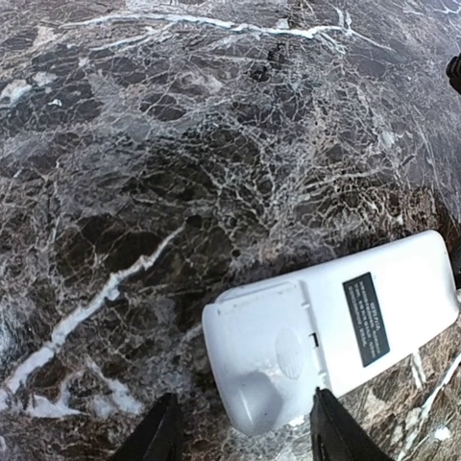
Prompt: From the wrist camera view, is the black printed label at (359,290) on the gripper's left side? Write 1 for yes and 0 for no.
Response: 0

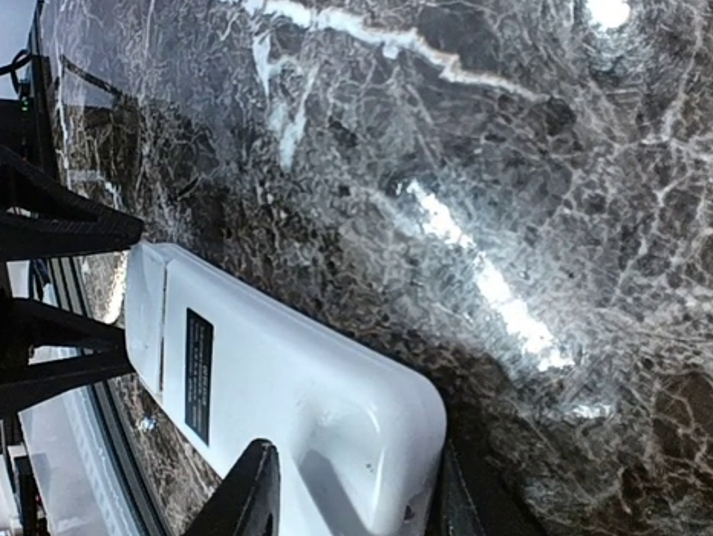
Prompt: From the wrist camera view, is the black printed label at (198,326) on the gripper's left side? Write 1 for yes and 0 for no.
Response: 1

